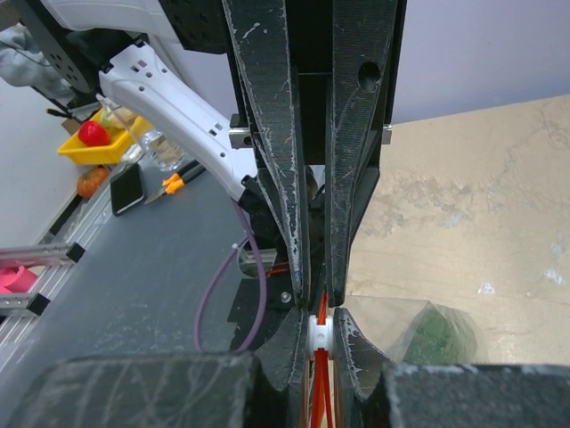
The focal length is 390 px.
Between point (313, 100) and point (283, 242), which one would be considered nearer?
point (313, 100)

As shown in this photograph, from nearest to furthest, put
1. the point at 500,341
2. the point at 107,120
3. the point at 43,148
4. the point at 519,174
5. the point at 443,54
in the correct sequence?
the point at 500,341 < the point at 519,174 < the point at 443,54 < the point at 107,120 < the point at 43,148

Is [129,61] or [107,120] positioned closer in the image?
[129,61]

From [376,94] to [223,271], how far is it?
0.482m

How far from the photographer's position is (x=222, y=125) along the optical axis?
0.449 metres

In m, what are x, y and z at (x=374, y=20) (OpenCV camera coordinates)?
(0.030, -0.064, 0.125)

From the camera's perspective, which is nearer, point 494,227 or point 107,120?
point 494,227

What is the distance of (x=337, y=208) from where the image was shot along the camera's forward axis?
5.18 inches

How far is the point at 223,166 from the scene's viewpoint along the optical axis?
0.441 metres

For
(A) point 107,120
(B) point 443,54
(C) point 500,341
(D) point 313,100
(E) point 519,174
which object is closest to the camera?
(D) point 313,100

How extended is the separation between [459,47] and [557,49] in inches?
5.47

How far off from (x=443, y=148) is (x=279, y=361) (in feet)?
1.857

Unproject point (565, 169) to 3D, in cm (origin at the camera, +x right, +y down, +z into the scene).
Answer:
(36.0, -5.7, 45.7)

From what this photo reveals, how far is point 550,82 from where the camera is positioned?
55.8cm

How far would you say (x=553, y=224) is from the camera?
0.415 metres

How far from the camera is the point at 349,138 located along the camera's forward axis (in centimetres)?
13.1

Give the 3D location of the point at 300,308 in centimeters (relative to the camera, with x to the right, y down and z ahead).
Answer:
(0.6, 3.3, 13.4)

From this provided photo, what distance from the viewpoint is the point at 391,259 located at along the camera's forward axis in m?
0.481

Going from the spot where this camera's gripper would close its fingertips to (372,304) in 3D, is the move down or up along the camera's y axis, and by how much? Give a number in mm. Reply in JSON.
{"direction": "down", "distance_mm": 70}

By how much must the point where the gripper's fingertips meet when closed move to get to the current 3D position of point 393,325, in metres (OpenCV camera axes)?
(0.108, 0.087, 0.278)

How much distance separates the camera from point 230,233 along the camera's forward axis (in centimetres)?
63.3

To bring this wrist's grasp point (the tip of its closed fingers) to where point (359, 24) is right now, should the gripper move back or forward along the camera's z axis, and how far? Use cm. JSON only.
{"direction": "back", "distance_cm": 1.9}

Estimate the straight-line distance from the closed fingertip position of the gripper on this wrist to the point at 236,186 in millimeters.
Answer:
318

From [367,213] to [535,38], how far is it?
0.354 meters

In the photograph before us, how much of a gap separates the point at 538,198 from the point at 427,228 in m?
0.141

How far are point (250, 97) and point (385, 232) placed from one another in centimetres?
41.6

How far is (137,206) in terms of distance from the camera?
0.810 metres
